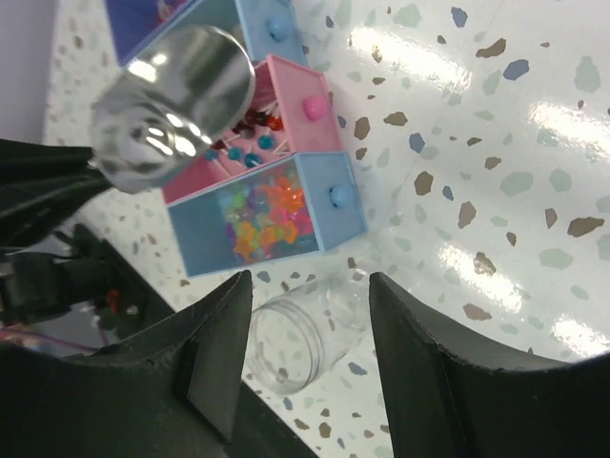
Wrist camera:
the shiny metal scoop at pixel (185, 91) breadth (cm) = 5.7
